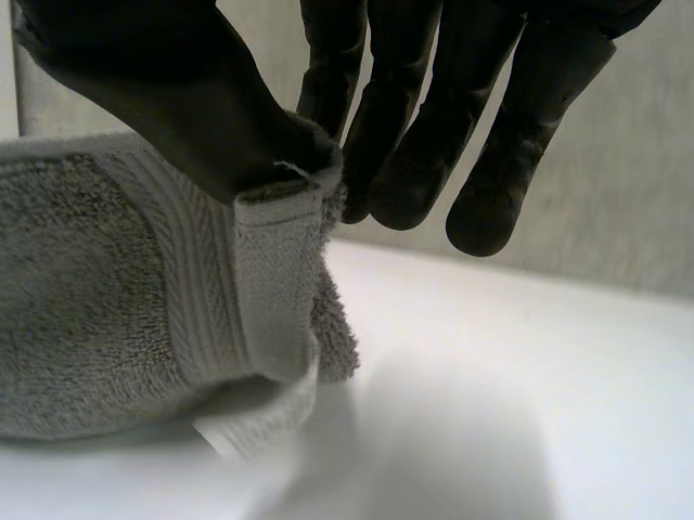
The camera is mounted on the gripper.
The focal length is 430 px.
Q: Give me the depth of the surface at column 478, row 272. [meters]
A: 0.62 m.
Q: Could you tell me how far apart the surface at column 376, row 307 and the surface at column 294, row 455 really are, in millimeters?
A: 225 mm.
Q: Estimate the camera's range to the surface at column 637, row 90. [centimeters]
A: 54 cm.
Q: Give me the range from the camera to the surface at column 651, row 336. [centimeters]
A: 49 cm.
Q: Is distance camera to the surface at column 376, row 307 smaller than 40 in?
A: Yes.
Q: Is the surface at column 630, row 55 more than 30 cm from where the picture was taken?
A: Yes.
